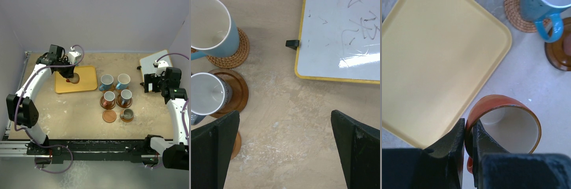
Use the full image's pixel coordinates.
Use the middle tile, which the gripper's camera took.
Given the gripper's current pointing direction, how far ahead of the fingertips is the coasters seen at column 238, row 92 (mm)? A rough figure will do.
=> The gripper's remaining advance to be level with the coasters seen at column 238, row 92 is 137 millimeters.
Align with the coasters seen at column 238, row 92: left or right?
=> The coasters seen at column 238, row 92 lies to the gripper's left.
